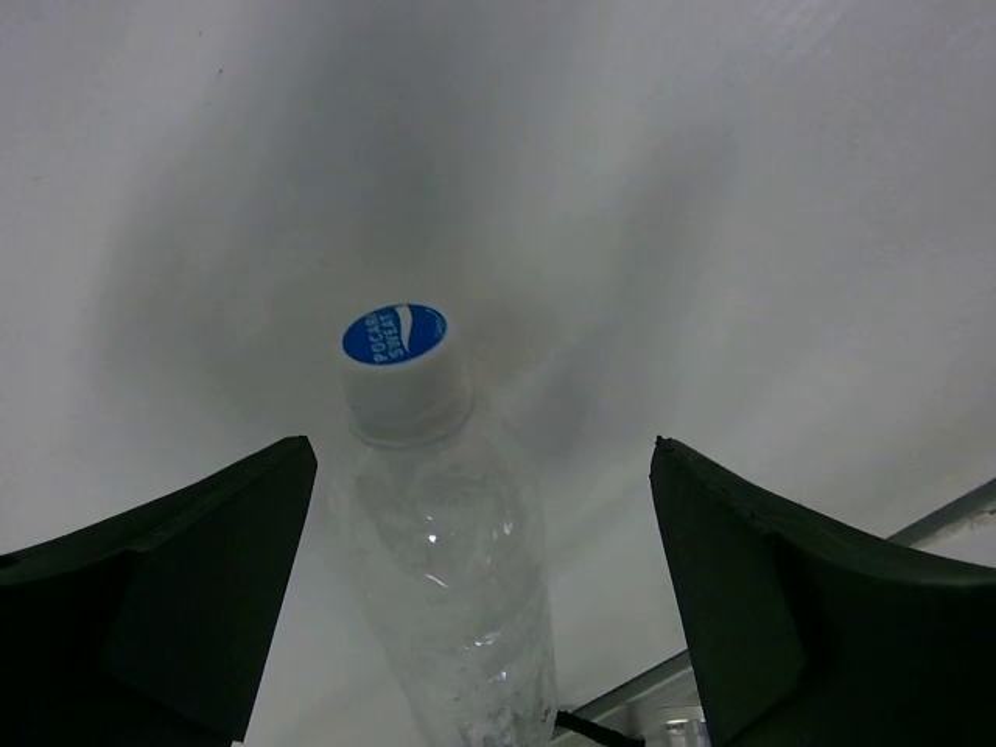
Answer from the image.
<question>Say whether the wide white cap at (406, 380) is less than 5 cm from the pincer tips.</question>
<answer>Yes.</answer>
